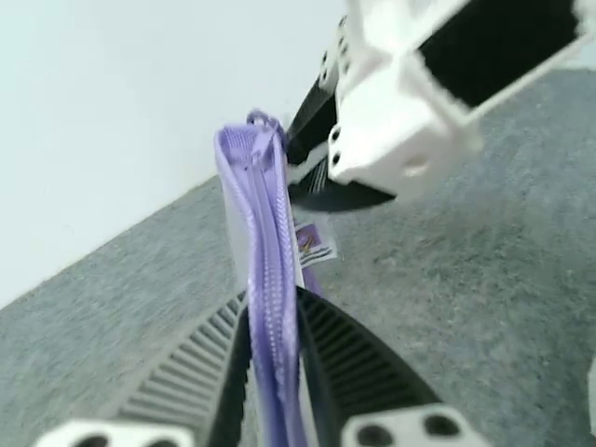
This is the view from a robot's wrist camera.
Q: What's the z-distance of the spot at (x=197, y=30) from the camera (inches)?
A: 20.9
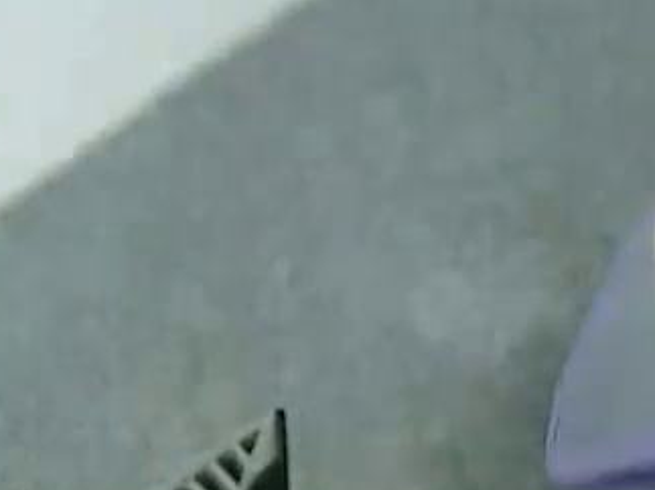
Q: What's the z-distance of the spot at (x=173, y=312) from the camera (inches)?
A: 16.5
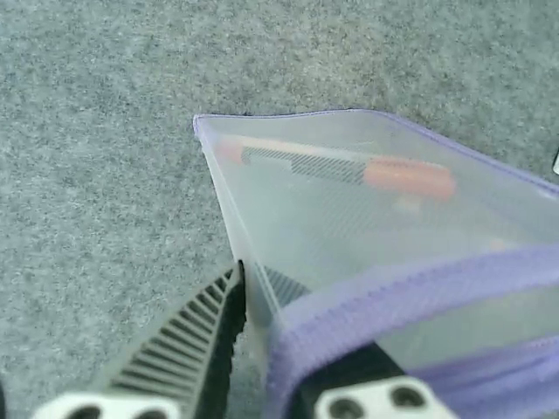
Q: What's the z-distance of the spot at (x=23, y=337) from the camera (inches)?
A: 9.7
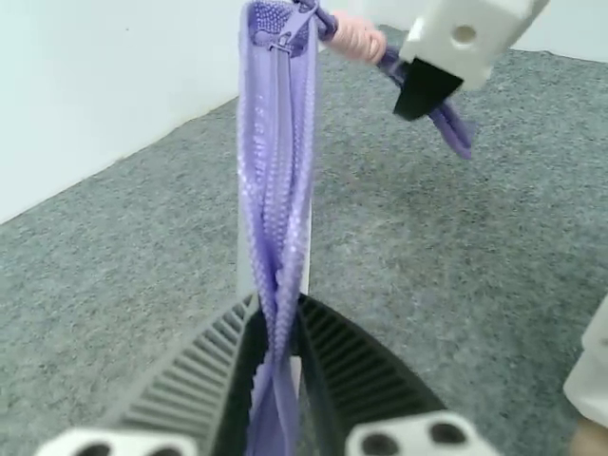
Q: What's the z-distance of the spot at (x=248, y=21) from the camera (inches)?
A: 5.9
